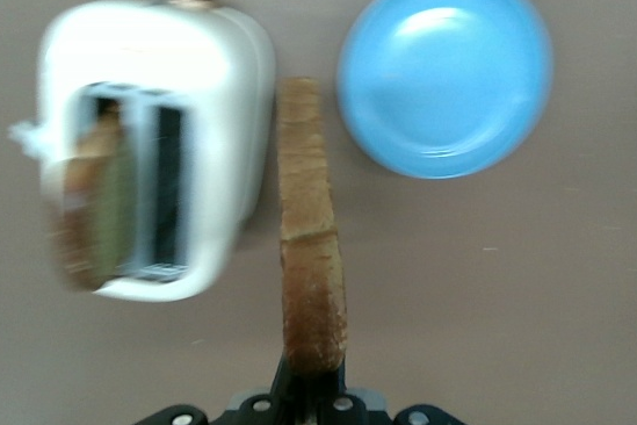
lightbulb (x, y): No lightbulb in view
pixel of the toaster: (222, 124)
